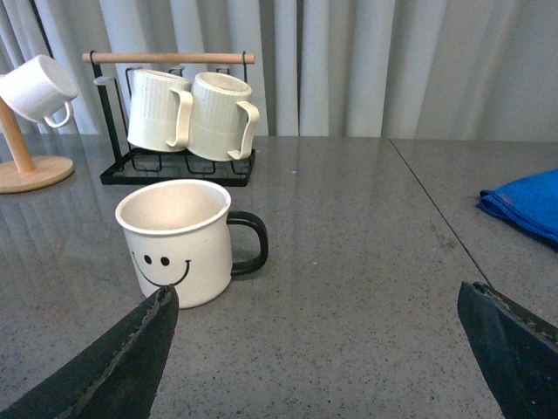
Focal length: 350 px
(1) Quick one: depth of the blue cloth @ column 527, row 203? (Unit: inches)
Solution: 16
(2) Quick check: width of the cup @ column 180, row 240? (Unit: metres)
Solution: 0.11
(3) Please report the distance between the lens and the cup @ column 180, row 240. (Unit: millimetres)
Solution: 261
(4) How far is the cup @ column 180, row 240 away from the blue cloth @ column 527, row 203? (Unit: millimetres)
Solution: 407
